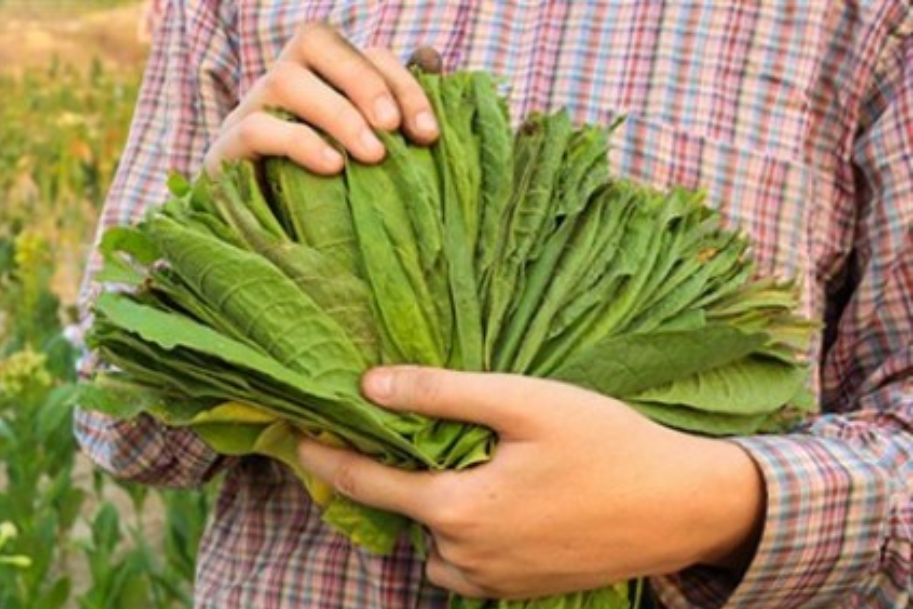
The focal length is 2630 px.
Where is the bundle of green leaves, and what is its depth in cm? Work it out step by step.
Pixel: (454, 299)
Endpoints: (104, 253), (797, 409)
Size in the image = √((797 − 104)² + (409 − 253)²) = 710 px
Real size ≈ 29.9 cm
Depth = focal length × real size / size in the image = 2630 × 29.9 / 710 = 110.8 cm
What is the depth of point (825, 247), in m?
1.227
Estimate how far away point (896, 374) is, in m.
1.190
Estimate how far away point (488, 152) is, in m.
1.129
